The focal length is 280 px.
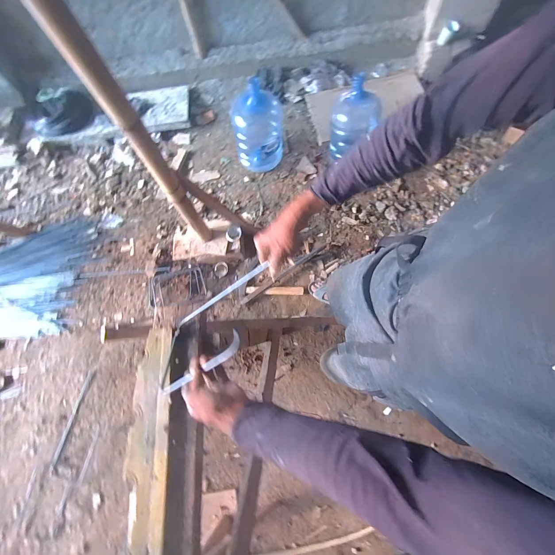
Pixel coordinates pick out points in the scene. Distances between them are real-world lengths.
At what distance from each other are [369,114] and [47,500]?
8.156 ft

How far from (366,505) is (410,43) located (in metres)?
2.849

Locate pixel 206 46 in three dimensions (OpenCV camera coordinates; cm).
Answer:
(-51.1, -166.0, 202.1)

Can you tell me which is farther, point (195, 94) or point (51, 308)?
point (195, 94)

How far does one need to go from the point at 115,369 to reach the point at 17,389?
535mm

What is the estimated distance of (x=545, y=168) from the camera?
0.208 metres

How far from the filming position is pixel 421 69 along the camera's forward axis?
2098 mm

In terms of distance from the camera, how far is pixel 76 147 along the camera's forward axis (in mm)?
2052

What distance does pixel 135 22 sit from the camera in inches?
76.25

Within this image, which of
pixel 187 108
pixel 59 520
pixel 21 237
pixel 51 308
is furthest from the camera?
pixel 187 108

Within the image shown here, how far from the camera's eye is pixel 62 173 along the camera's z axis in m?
2.022

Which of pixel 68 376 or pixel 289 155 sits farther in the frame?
pixel 289 155

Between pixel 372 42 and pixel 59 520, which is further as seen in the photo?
pixel 372 42

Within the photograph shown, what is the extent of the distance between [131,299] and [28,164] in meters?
1.410

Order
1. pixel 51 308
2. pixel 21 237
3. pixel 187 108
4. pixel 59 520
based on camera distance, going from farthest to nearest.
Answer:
pixel 187 108 → pixel 21 237 → pixel 51 308 → pixel 59 520

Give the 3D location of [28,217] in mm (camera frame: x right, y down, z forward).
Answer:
(-1646, -396, 1854)

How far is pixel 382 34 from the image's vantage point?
204.5 centimetres

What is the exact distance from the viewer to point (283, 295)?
1.542 meters

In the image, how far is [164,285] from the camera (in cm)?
158.0

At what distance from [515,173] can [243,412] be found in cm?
42.8

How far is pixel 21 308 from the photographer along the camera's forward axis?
1.591m

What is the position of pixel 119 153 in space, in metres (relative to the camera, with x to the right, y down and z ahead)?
(-1.148, -0.903, 2.044)

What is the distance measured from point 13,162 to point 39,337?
144.0 centimetres
